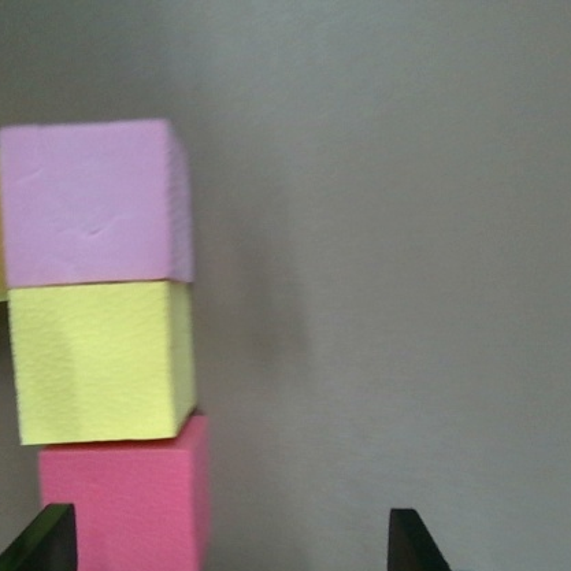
Operator: Suppose a check flags an error unless the yellow block @ (103, 364) sits left of the gripper from the camera's view. Would the check pass?
Robot: yes
Operator: Tapping the pink block @ (93, 201) on its left edge sends it which way, toward the centre or away from the centre of the image?
Robot: toward the centre
Operator: Would pushing the red block @ (126, 507) toward the gripper mean moving it rightward in the camera's view?
Robot: yes
Operator: If you pan a magnifier downward starting at the photo's top edge, which of the pink block @ (93, 201) or the red block @ (126, 507) does it pass over first?
Robot: the pink block
